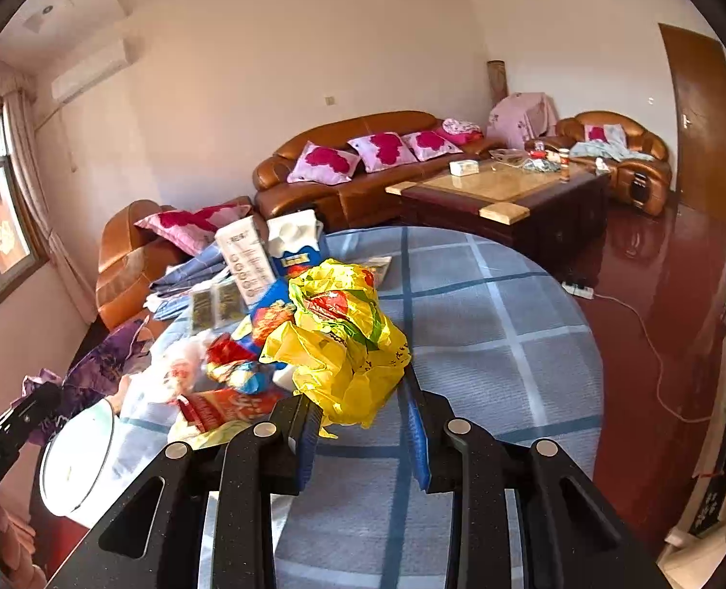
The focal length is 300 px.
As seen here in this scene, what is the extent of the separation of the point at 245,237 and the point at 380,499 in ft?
1.086

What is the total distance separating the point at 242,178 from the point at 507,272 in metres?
2.655

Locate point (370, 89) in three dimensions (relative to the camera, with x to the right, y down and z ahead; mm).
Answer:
(86, -2137, 2580)

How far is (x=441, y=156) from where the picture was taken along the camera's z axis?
7.633 feet

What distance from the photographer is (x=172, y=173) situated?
209.8cm

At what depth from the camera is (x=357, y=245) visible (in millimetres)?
509

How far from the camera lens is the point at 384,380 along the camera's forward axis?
0.100 metres

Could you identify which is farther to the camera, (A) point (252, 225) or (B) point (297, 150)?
(B) point (297, 150)

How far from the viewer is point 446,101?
117.54 inches

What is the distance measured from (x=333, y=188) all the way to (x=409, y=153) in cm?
86.6

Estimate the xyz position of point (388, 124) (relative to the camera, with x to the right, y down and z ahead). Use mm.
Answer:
(248, -1614, 2497)

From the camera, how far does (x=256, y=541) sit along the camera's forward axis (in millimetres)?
40

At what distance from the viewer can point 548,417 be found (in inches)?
7.13

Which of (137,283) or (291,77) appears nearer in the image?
(137,283)

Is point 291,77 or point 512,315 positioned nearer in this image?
point 512,315

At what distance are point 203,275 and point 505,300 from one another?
1.054 metres

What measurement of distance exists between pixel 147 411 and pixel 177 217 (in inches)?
58.74

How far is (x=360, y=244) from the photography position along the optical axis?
51.0cm

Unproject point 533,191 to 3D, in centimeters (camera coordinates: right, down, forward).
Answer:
(73.9, -44.7, 108.8)

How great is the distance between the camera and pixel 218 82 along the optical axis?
193.6cm

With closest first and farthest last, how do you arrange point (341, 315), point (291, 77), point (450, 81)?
point (341, 315) → point (291, 77) → point (450, 81)

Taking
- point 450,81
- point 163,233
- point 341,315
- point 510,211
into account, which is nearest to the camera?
point 341,315

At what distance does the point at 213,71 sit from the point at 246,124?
660mm
